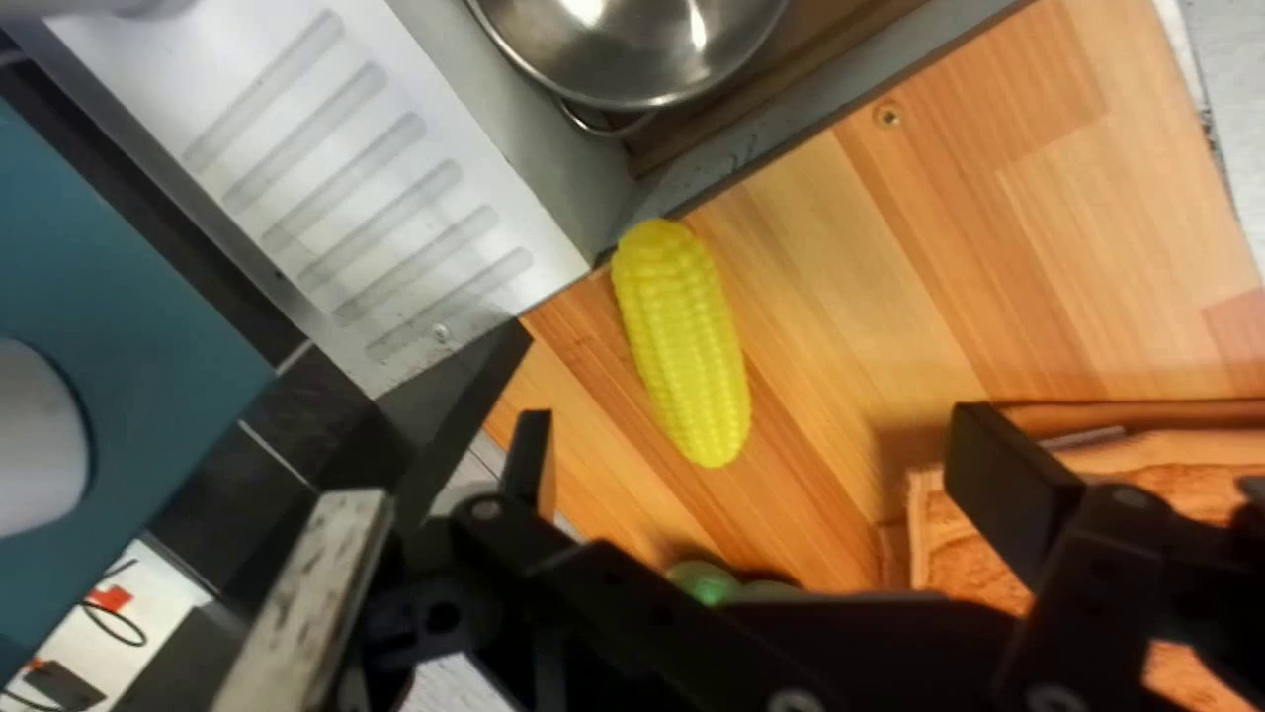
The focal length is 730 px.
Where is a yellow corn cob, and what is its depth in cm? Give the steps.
Pixel: (683, 341)
Opposite edges: (631, 358), (737, 330)
Size in the image = sqrt((737 - 631)**2 + (358 - 330)**2) = 110 px
Actual size ~ 3.5 cm
Depth = focal length * actual size / size in the image = 730 * 3.5 / 110 = 23.2 cm
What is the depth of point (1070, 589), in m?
0.083
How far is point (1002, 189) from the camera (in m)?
0.206
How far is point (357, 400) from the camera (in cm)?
28.5
